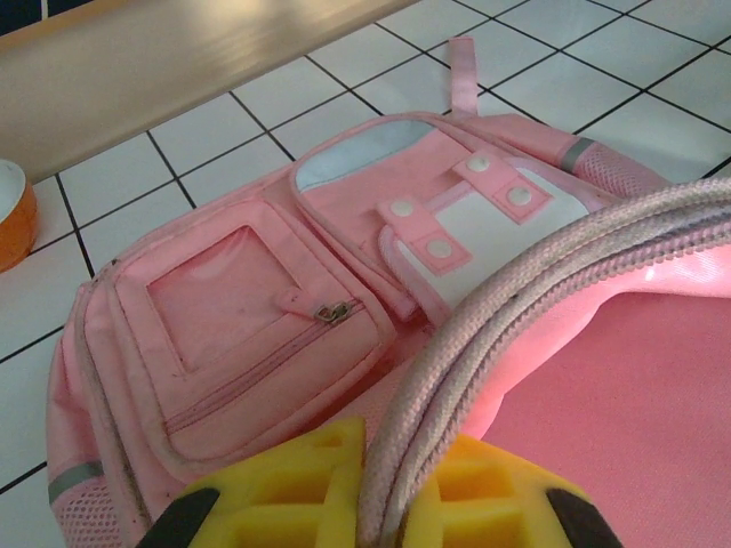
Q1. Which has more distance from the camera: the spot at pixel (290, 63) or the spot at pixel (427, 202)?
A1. the spot at pixel (290, 63)

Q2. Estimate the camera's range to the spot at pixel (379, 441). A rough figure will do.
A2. 7 cm

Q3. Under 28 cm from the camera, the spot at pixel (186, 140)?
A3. no

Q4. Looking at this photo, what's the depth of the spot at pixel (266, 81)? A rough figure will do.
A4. 51 cm

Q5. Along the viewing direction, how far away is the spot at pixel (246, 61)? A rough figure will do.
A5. 52 cm

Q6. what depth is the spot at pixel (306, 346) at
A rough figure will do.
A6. 22 cm

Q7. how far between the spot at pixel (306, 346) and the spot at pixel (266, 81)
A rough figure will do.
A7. 39 cm

